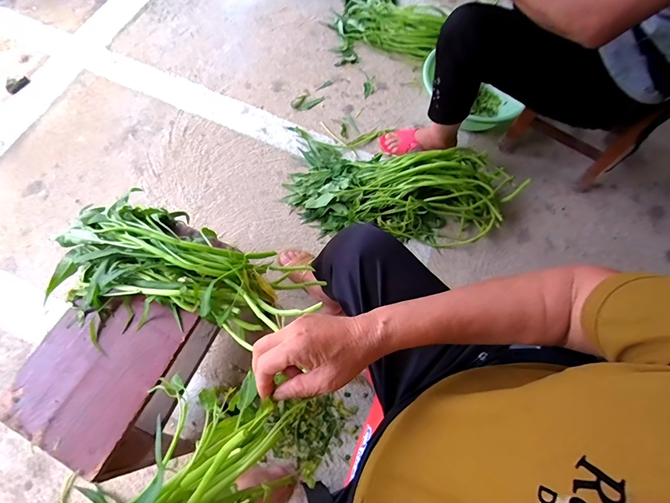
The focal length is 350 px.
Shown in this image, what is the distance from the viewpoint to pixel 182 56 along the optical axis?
1.217m

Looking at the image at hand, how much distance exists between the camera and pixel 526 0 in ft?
2.087

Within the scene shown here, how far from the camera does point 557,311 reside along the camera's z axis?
318 mm

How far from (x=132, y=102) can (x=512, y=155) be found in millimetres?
1249

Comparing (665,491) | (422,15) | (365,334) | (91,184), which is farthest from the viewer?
(422,15)

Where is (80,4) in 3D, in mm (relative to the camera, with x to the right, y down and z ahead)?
(-935, -909, 1289)

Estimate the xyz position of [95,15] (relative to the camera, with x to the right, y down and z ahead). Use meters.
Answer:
(-0.874, -0.859, 1.277)

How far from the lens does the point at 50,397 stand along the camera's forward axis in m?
0.529

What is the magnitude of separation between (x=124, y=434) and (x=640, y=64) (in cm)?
111.3

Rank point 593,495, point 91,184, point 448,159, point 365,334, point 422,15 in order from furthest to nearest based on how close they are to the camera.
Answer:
point 422,15
point 91,184
point 448,159
point 365,334
point 593,495

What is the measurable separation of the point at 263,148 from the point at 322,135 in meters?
0.189

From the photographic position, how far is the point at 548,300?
0.322 meters

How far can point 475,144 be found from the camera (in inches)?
44.43

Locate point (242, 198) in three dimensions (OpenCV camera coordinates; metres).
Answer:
(-0.270, -0.156, 1.026)

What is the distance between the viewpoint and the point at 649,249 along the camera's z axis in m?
1.050

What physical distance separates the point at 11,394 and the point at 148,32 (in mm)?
1239

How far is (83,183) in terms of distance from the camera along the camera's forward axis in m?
1.037

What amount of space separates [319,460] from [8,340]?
818 mm

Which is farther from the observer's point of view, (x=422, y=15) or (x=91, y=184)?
(x=422, y=15)

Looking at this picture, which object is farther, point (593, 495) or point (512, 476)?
point (512, 476)

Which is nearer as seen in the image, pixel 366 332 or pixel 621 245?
pixel 366 332

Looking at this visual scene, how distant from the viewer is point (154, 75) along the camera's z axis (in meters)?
1.192

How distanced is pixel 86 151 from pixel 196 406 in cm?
83.7
